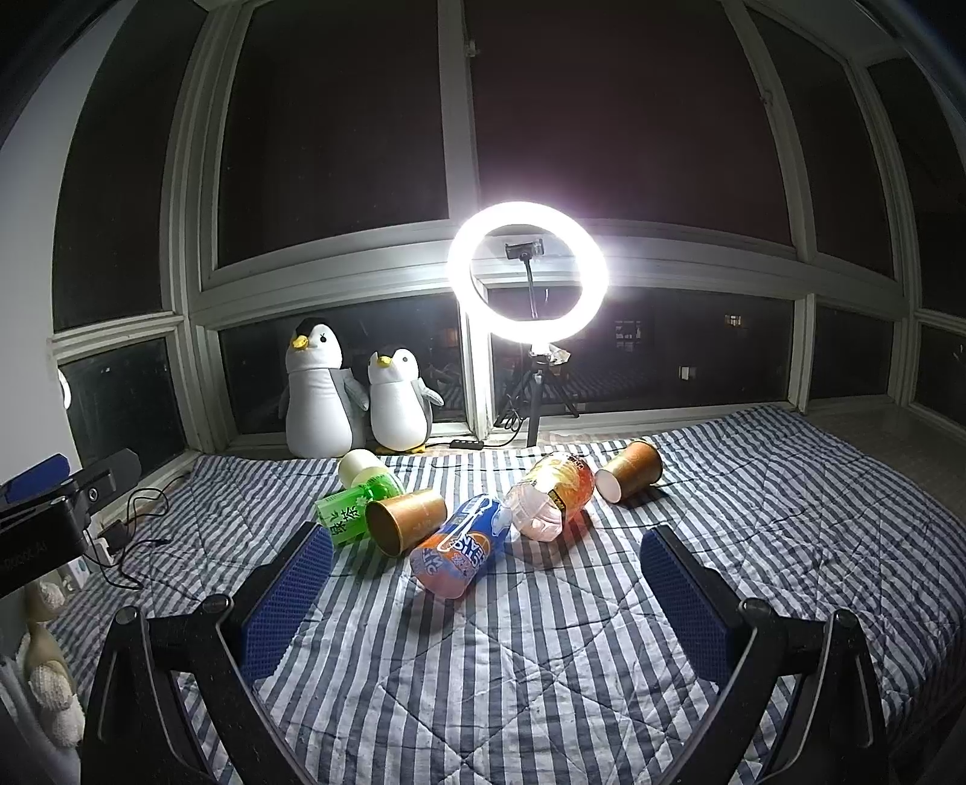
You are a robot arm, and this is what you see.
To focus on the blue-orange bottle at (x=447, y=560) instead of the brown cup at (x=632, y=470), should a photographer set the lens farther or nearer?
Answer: nearer
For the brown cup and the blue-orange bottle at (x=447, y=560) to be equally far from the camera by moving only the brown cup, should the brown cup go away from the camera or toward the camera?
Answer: toward the camera
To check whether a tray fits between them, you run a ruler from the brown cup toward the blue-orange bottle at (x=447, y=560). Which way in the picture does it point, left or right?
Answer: left
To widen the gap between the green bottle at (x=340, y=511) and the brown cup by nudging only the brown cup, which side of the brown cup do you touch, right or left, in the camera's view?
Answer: left
